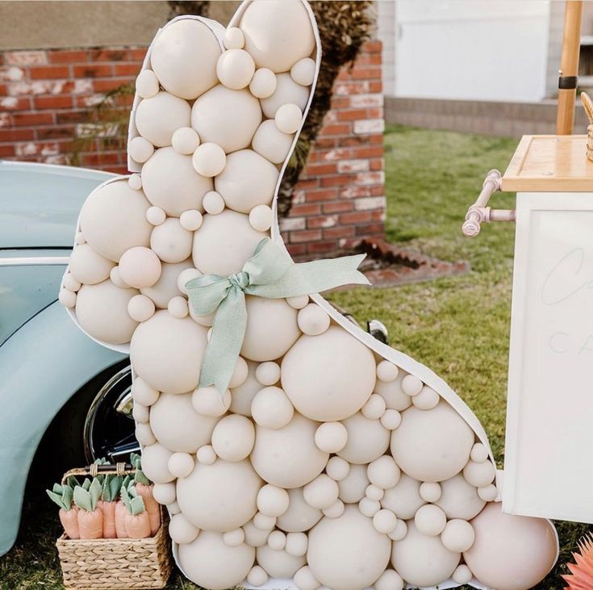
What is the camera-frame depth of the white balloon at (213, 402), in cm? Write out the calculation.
Edges: (191, 402), (231, 402)
True span across the line of sight ≈ 9.2 cm
Span in pixels = 231 - 191 = 40 px
Focal length ≈ 730 px
Depth = focal length * true span / span in pixels = 730 * 9.2 / 40 = 167.9 cm
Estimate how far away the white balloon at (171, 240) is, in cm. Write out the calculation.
Edges: (171, 218), (171, 263)
True span across the line of sight ≈ 10.5 cm
Span in pixels = 263 - 218 = 45 px
Depth = focal length * true span / span in pixels = 730 * 10.5 / 45 = 170.3 cm
